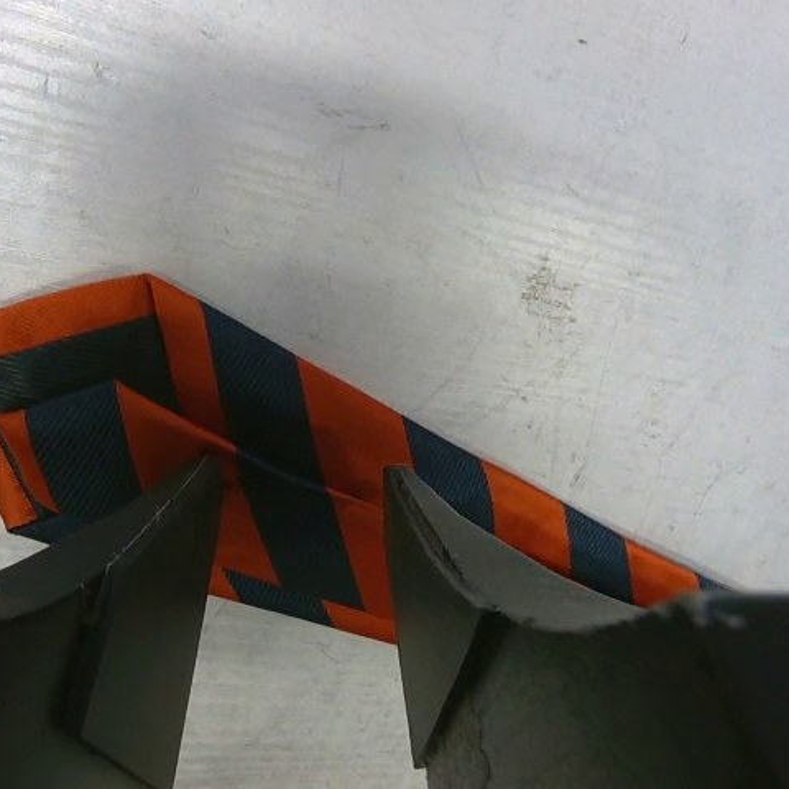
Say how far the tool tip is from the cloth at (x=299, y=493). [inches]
About 0.6 inches

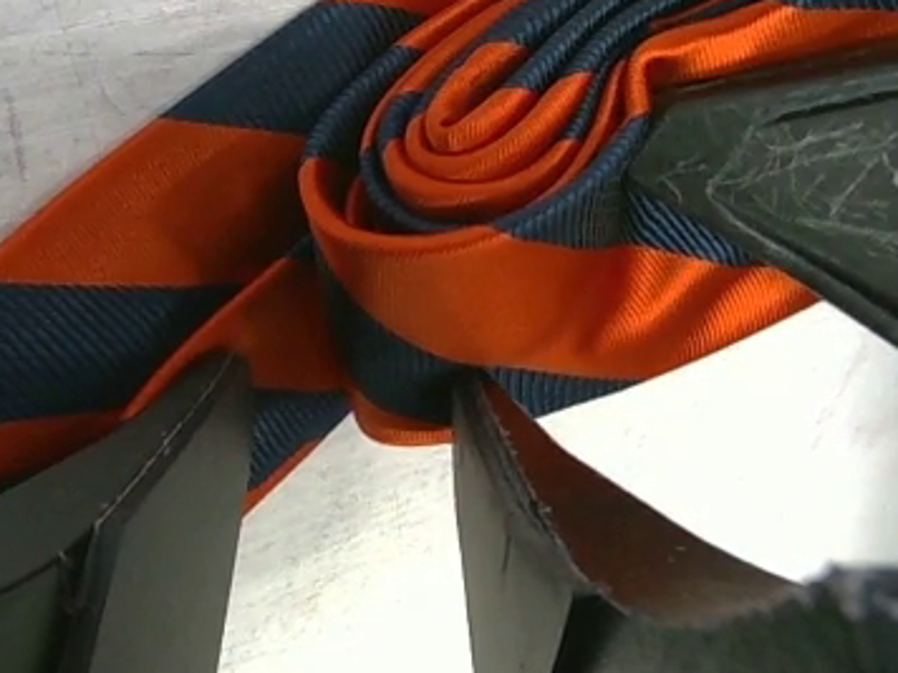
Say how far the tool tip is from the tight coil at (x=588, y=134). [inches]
About 2.0 inches

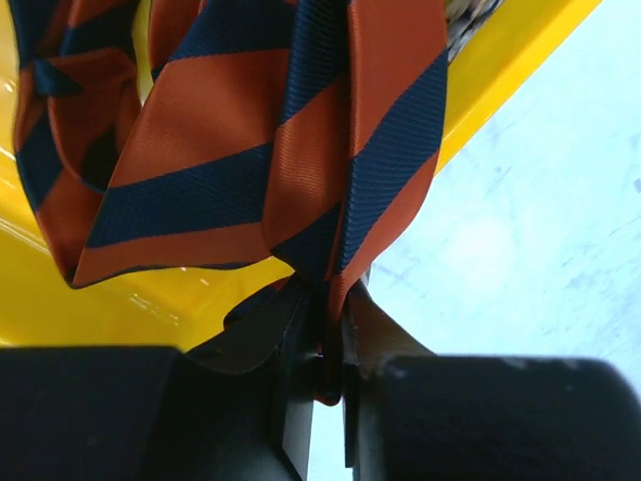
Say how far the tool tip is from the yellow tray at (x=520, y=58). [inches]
About 4.7 inches

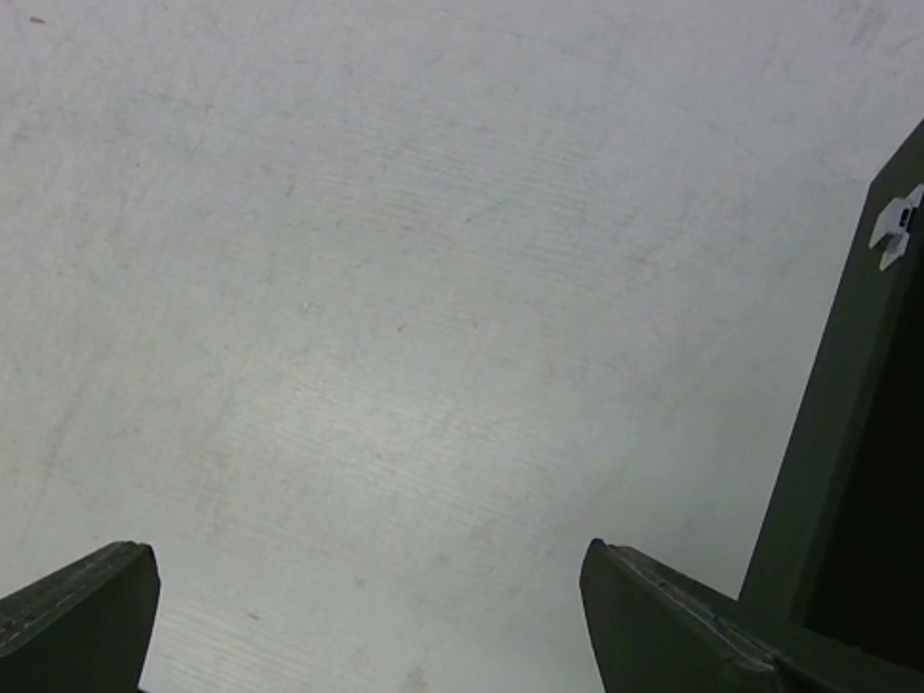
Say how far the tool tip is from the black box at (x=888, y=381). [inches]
About 9.2 inches

